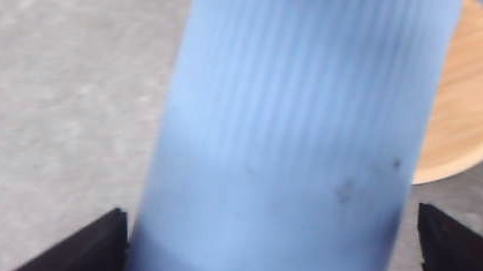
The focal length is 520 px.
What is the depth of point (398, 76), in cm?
11.2
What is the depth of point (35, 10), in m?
0.330
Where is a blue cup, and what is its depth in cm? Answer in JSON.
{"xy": [326, 8], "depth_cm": 10.6}
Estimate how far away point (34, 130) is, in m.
0.311
